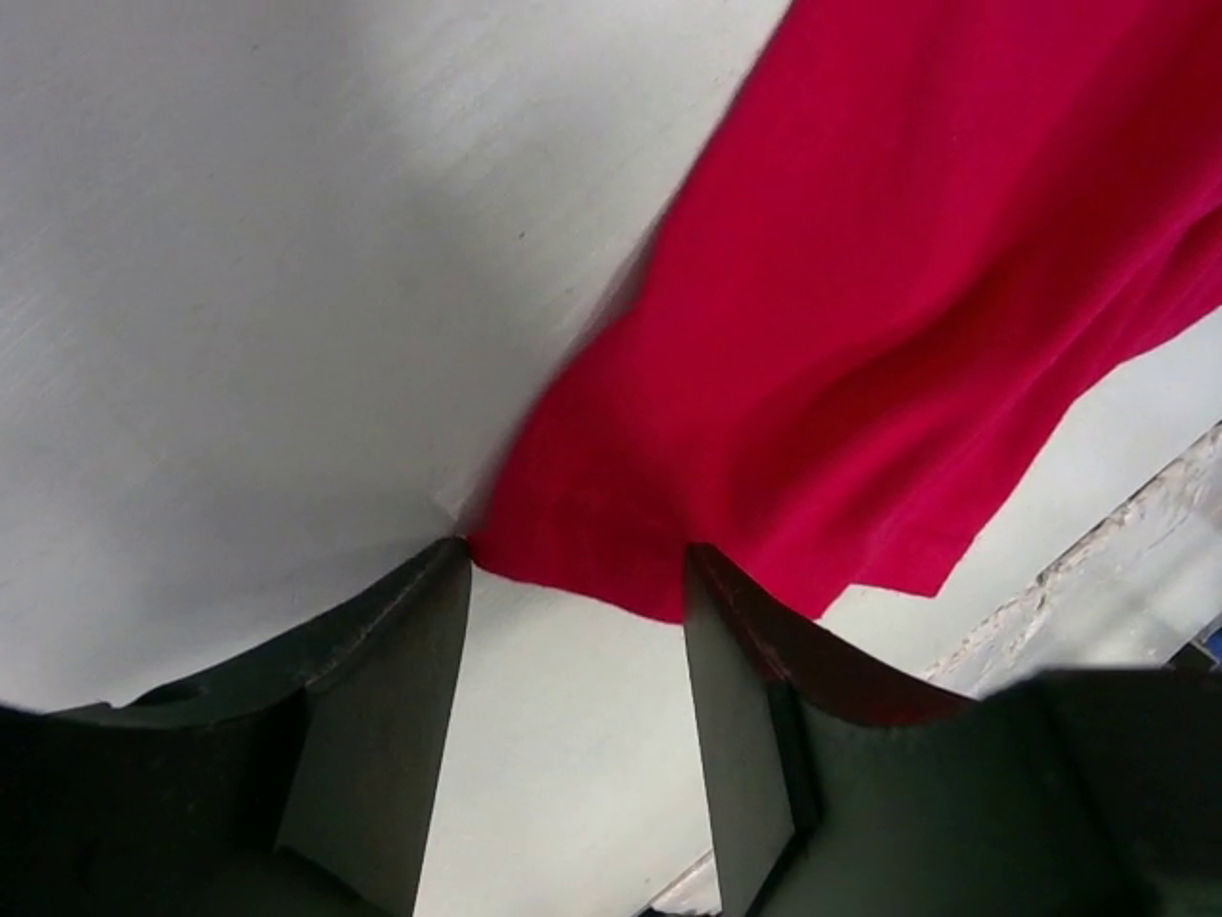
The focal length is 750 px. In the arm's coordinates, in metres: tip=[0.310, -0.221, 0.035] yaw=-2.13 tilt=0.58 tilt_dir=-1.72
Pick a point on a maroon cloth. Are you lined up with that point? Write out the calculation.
Maroon cloth: pixel (948, 211)
Going straight down, the gripper lands at: (563, 539)
Gap right in the picture ~ 0.077 m
Gap up in the picture ~ 0.058 m
Picture right, in the arm's axes = (cos(yaw), sin(yaw)) = (cos(-2.13), sin(-2.13)) = (-0.531, -0.848)
Picture up, in the arm's axes = (-sin(yaw), cos(yaw)) = (0.848, -0.531)
Move = gap right * picture right + gap up * picture up = 0.077 * (-0.531, -0.848) + 0.058 * (0.848, -0.531) = (0.008, -0.096) m
Goal = tip + move = (0.310, -0.221) + (0.008, -0.096) = (0.318, -0.317) m
Distance to move = sqrt(0.008**2 + (-0.096)**2) = 0.096 m
Lined up (within 0.02 m)? 0.096 >= 0.02, so no
